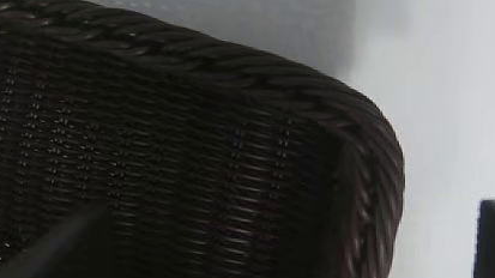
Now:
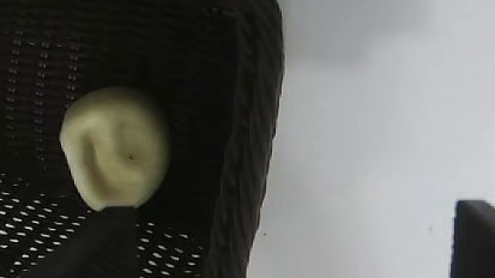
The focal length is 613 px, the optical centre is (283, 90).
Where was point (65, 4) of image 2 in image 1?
[118, 85]
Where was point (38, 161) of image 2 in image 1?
hidden
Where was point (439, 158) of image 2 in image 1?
out of view
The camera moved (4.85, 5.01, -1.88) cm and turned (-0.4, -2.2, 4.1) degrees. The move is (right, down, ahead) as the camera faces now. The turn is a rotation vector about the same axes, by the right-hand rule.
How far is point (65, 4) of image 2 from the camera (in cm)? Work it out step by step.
Same point in image 1: (118, 85)
Lens distortion: small
Without the rotation = (118, 85) rotated by (0.4, 2.2, -4.1) degrees = (143, 92)
Shift in y = 92 - 4 = 88 px
Pixels from centre = 92 - 90 = 2 px
Depth = (focal length × move down - pixels from centre × move ahead) / shift = (613 × 5.01 - 2 × (-1.88)) / 88 = (3071.13 - (-3.76)) / 88 = 3074.89 / 88 = 34.9 cm
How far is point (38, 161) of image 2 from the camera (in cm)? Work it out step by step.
Same point in image 1: hidden, so can't triangulate
Depth ≈ 35.9 cm
